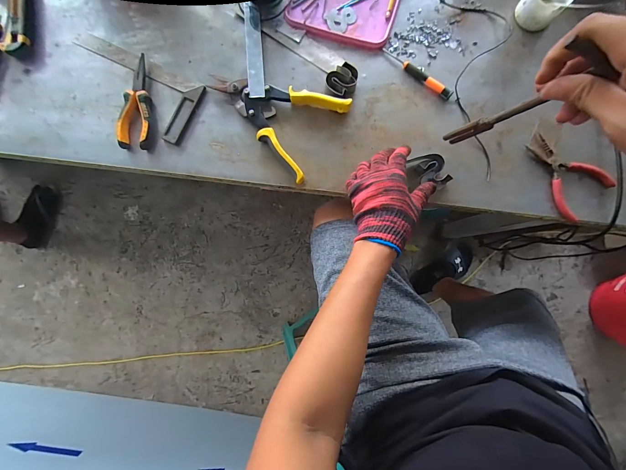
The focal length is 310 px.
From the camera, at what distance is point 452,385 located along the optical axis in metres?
0.42

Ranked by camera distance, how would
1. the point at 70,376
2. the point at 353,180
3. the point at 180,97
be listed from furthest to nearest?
the point at 70,376
the point at 180,97
the point at 353,180

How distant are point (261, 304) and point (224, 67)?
904 mm

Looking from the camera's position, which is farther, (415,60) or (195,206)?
(195,206)

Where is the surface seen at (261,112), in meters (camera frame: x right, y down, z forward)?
(-0.086, -0.202, 0.506)

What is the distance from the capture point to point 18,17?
528mm

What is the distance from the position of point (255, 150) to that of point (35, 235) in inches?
50.50

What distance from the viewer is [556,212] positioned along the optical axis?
1.652 ft

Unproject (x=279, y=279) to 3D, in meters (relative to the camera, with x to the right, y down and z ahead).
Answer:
(-0.136, 0.181, 1.250)

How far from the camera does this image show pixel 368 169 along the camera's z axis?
1.482 ft

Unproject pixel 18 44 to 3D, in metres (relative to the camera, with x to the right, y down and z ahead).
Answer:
(-0.502, -0.326, 0.525)

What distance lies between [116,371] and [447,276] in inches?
52.14

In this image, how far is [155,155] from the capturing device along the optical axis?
525 mm

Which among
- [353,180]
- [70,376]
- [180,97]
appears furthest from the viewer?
[70,376]

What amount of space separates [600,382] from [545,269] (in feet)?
1.62

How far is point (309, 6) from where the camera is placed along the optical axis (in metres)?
0.54

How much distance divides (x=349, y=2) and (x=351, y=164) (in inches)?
11.16

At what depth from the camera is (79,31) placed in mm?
537

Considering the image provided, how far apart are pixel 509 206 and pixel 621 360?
1275 mm

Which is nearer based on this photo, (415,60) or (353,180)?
(353,180)

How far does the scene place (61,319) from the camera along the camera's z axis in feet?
3.98

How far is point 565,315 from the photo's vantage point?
48.87 inches

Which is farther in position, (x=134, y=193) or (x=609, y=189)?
(x=134, y=193)
